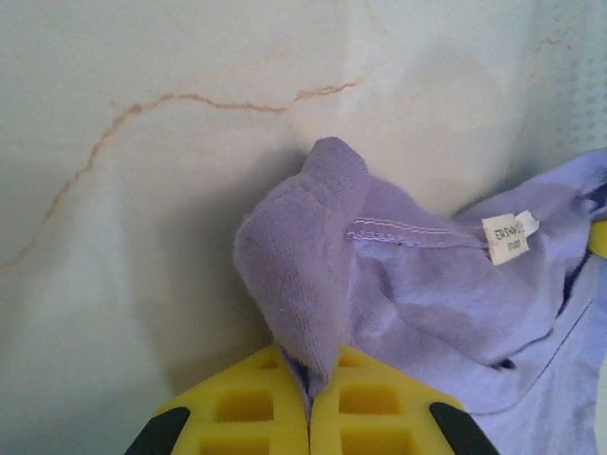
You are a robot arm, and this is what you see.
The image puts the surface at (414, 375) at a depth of 106 millimetres.
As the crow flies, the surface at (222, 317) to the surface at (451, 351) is 72 millimetres.
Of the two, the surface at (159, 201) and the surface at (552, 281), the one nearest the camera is the surface at (159, 201).
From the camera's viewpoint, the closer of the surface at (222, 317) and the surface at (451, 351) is the surface at (222, 317).
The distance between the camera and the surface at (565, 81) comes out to 248 millimetres.
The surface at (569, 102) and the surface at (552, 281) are 163 millimetres apart.
